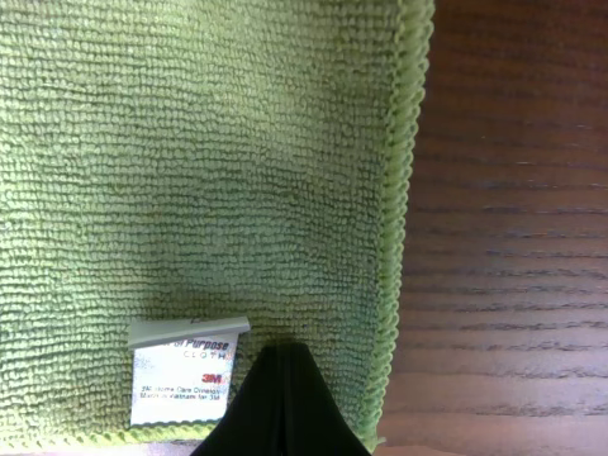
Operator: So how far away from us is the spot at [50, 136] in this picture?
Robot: 7.2 centimeters
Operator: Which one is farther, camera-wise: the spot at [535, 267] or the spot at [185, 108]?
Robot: the spot at [535, 267]
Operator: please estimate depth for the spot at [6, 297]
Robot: 7.7 centimeters
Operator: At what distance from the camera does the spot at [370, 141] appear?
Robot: 8.4 centimeters
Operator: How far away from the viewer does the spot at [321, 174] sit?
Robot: 8.4 centimeters
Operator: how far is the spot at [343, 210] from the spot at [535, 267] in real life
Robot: 5.7 centimeters
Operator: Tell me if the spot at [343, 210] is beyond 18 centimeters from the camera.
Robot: no
